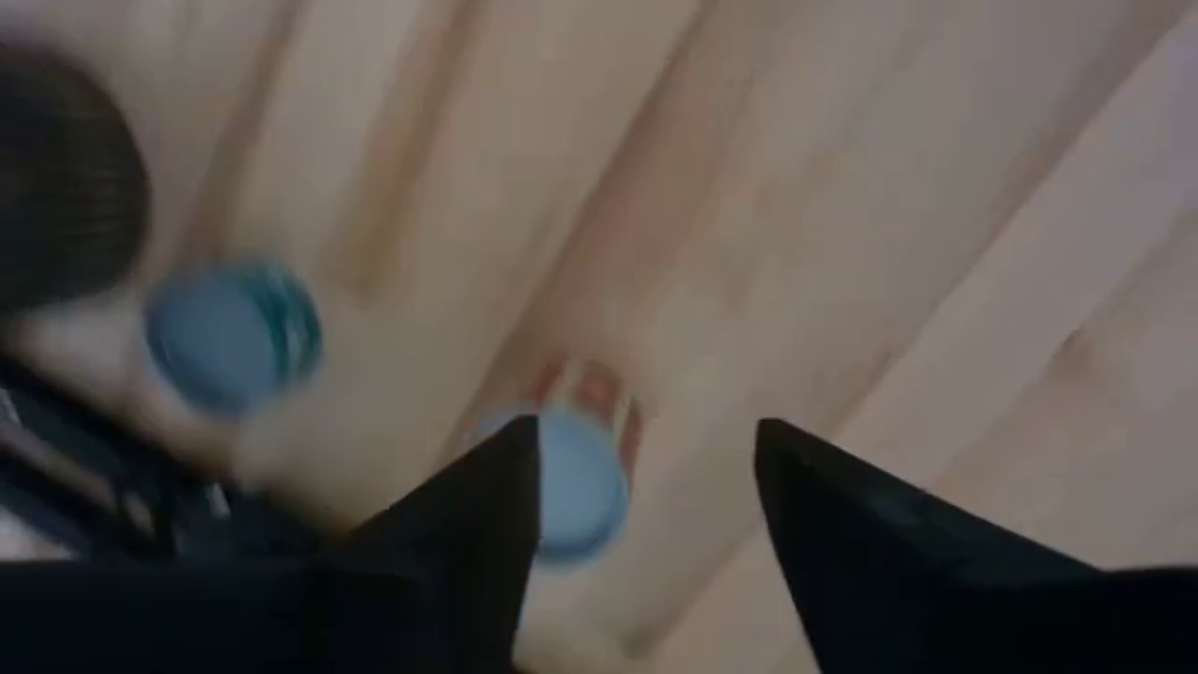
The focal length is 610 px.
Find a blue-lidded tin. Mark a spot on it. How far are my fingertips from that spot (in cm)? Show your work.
Where the fingertips would meet: pixel (659, 448), depth: about 11.0 cm
Blue-lidded tin: pixel (234, 339), depth: about 25.2 cm
Forward = object depth - fingertip depth = 25.2 - 11.0 = 14.2 cm
Right of the fingertips: about -16.5 cm
Down from the fingertips: about -2.0 cm
Total distance = sqrt(forward^2 + right^2 + down^2) = sqrt(14.2^2 + (-16.5)^2 + (-2.0)^2) = 21.9 cm
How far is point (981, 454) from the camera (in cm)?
26.7
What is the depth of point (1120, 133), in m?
0.228
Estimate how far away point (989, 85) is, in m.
0.227
